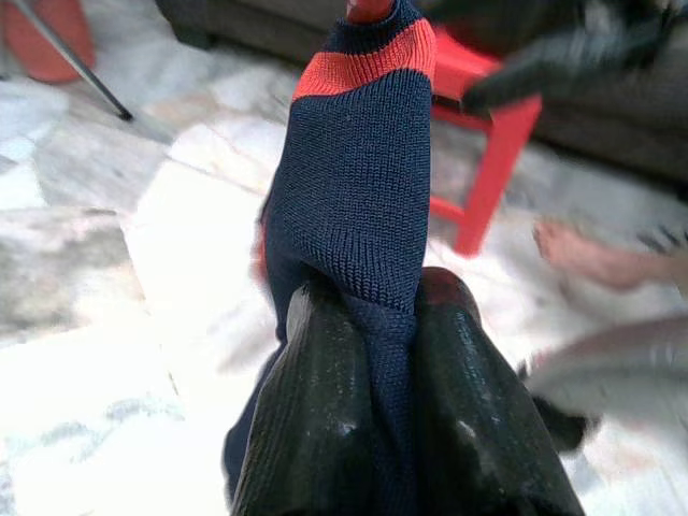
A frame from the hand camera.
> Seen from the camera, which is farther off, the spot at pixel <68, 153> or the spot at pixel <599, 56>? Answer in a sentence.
Of the spot at pixel <68, 153> and the spot at pixel <599, 56>, the camera is farther from the spot at pixel <68, 153>.
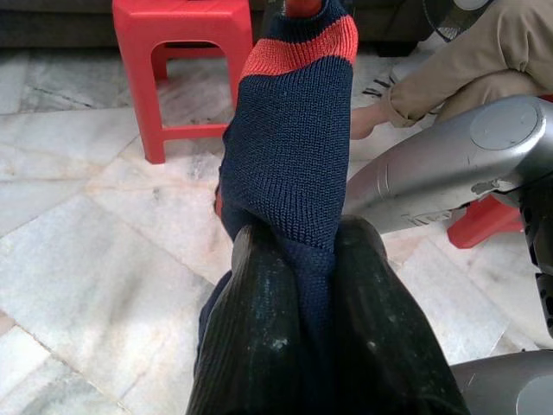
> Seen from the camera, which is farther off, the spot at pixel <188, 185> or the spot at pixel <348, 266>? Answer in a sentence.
Of the spot at pixel <188, 185> and the spot at pixel <348, 266>, the camera is farther from the spot at pixel <188, 185>.
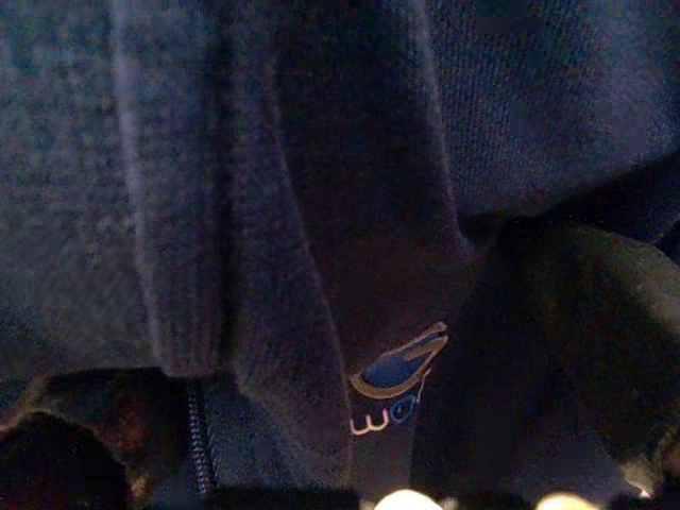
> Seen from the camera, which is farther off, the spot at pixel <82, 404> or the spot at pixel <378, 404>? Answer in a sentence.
Of the spot at pixel <82, 404> and the spot at pixel <378, 404>, the camera is farther from the spot at pixel <378, 404>.
